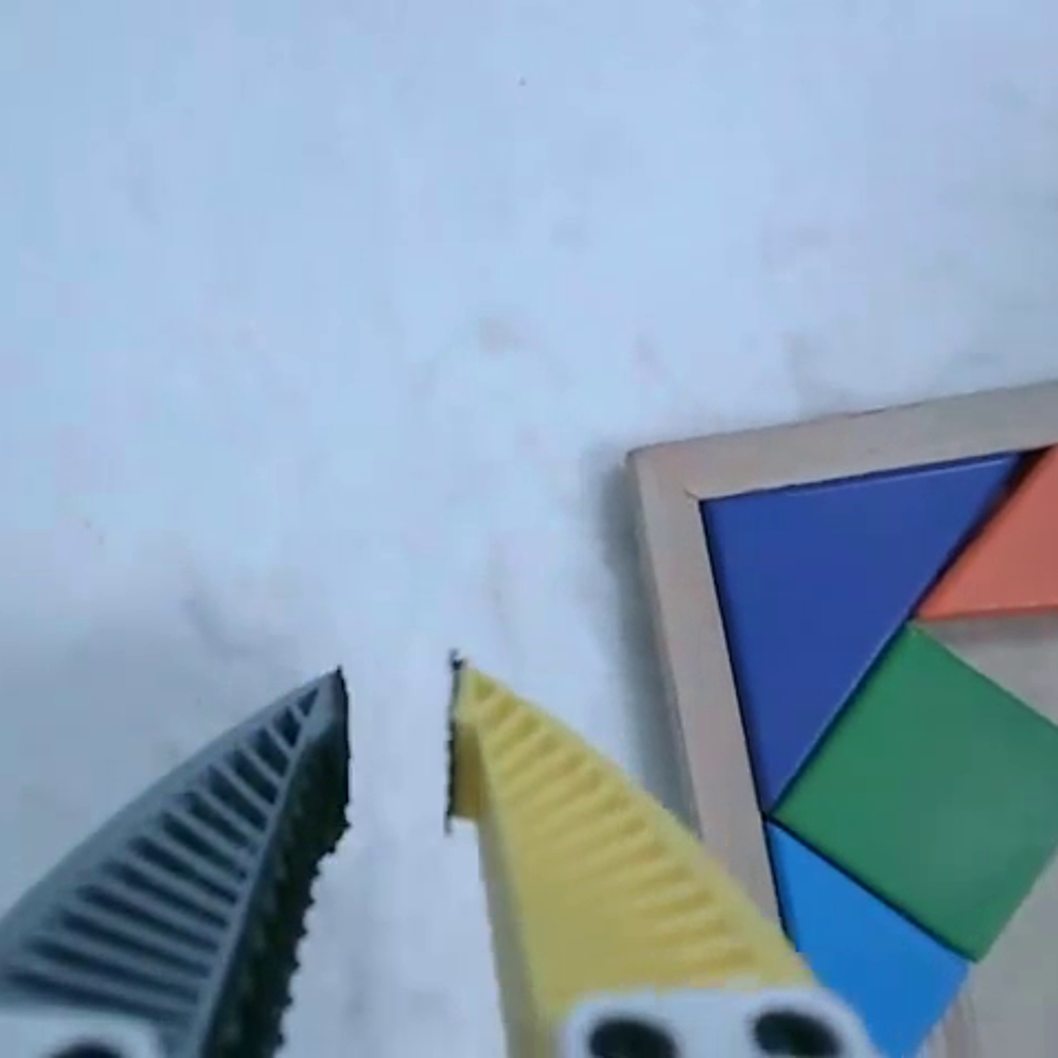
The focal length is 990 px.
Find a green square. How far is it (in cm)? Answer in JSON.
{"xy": [944, 792], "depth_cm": 14.7}
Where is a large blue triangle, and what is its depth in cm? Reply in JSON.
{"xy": [821, 567], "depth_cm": 15.3}
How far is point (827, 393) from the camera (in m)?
0.164
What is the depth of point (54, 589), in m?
0.169
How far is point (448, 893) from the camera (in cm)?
15.9
